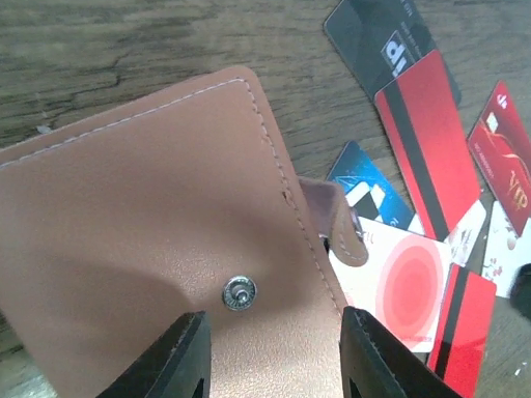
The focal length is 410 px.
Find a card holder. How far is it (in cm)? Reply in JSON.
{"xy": [114, 224], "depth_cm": 9.1}
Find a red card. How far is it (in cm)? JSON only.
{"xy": [499, 142], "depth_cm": 23.7}
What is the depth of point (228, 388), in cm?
10.5
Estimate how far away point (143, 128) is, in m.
0.090
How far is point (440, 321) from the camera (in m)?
0.205
